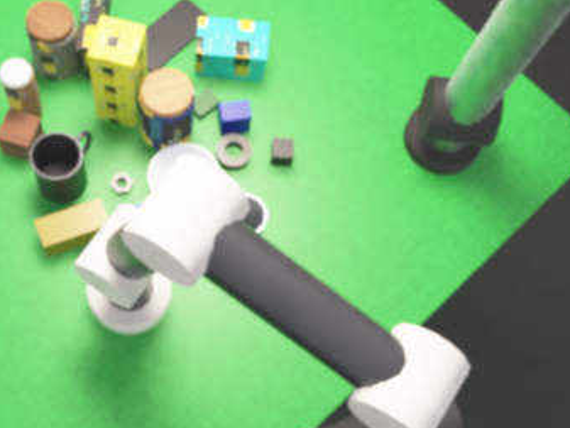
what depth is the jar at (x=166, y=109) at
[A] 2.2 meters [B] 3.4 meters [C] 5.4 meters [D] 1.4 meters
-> D
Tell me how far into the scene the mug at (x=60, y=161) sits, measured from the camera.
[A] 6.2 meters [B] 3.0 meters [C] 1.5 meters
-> C
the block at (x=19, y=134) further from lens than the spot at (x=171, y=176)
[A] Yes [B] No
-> A
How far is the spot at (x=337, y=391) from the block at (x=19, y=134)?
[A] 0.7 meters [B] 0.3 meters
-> A
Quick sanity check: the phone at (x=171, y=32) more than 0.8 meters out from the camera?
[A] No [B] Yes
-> B
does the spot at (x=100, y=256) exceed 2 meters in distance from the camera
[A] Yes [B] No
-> B
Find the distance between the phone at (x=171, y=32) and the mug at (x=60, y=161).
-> 0.3 meters
